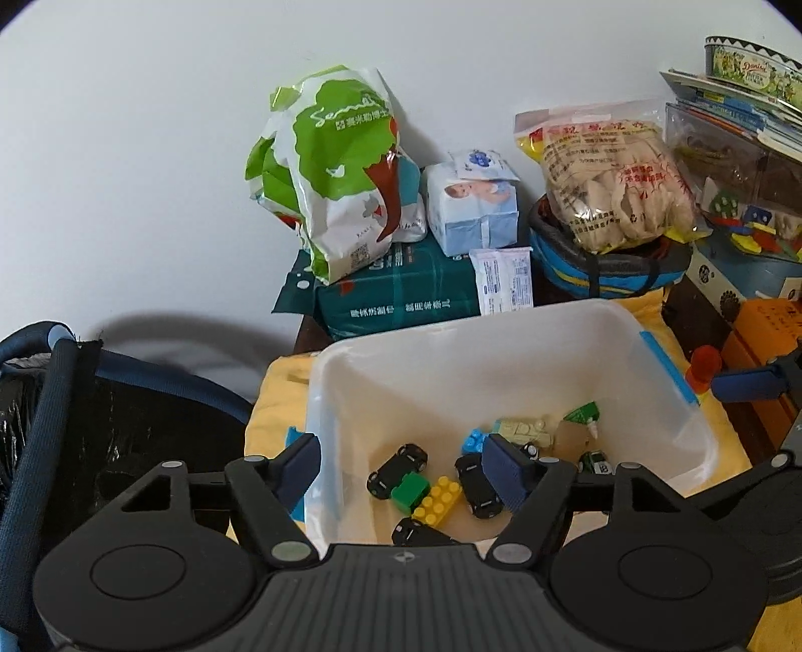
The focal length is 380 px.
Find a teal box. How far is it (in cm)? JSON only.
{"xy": [401, 301], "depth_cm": 49.2}
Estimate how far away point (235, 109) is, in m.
0.455
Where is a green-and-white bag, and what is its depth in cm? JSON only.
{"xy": [341, 171], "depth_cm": 41.1}
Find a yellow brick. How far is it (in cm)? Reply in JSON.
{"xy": [437, 500], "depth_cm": 31.8}
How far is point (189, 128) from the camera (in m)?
0.463
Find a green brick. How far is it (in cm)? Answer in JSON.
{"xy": [411, 492], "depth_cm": 31.7}
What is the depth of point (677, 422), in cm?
21.5
